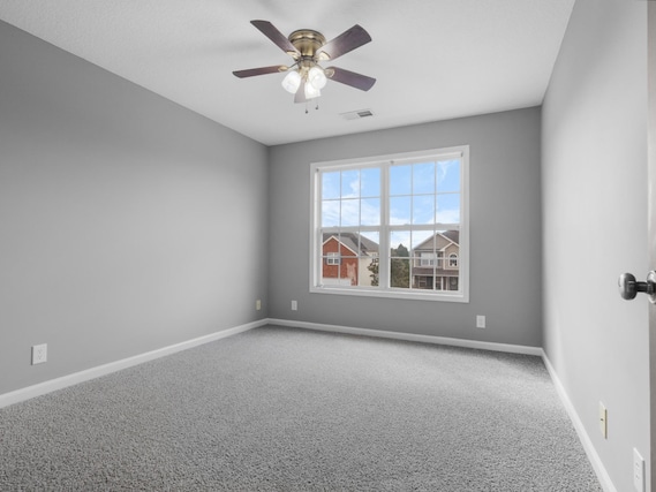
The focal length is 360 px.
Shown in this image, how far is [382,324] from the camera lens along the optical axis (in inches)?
169

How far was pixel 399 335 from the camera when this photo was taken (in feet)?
13.7

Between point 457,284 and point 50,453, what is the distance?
366 centimetres

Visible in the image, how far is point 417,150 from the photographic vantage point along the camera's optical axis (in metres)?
4.16

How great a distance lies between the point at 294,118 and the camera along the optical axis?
3.99 metres

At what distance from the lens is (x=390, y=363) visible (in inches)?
129

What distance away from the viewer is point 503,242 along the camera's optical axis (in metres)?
3.76

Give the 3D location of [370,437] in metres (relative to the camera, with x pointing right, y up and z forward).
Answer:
(0.23, -1.05, 1.99)

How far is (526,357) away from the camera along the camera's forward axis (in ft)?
11.5

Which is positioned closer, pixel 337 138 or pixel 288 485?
pixel 288 485

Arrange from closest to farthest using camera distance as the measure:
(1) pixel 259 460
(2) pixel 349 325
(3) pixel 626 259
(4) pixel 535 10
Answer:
(3) pixel 626 259
(1) pixel 259 460
(4) pixel 535 10
(2) pixel 349 325

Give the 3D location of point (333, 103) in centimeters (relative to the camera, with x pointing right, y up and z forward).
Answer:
(6, 142, 358)

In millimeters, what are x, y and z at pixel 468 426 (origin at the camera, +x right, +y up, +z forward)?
(819, -1055, 2117)

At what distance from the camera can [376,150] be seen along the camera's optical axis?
438 centimetres

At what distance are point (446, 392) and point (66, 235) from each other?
304cm

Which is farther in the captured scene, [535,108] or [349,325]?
[349,325]

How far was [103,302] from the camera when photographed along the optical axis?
2944mm

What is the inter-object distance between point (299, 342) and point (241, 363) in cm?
87

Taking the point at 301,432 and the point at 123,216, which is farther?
the point at 123,216

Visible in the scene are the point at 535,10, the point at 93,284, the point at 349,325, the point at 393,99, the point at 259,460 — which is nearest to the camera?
the point at 259,460

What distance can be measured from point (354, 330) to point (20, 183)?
11.3ft

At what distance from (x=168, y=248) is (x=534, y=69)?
3586 mm

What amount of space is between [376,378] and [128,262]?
2345 millimetres
